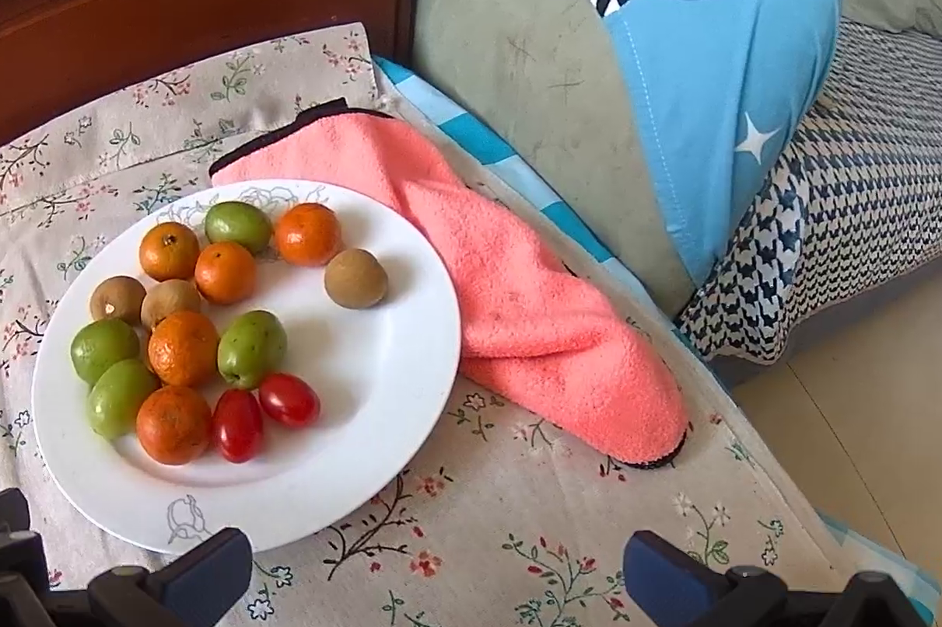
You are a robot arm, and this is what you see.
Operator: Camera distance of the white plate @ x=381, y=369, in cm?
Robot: 24.5
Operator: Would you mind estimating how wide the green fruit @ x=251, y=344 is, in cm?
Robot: 3.2
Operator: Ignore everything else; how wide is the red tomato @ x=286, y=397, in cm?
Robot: 1.9
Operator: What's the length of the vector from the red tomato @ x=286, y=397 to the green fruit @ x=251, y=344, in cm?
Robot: 2.7
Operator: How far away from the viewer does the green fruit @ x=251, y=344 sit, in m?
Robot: 0.225
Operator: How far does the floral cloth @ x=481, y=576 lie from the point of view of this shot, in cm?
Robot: 21.9
